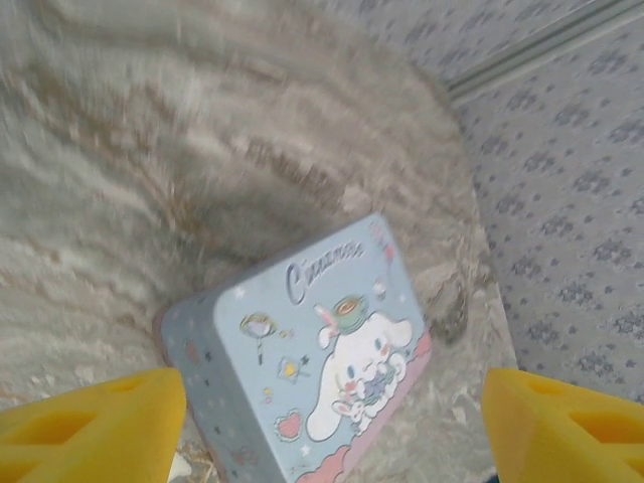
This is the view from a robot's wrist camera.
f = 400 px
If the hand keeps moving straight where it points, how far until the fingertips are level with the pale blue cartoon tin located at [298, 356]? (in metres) 0.10 m.
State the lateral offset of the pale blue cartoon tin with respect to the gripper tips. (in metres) Left by 0.02 m.
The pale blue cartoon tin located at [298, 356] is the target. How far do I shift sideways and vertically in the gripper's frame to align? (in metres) Left by 0.02 m / down by 0.08 m.
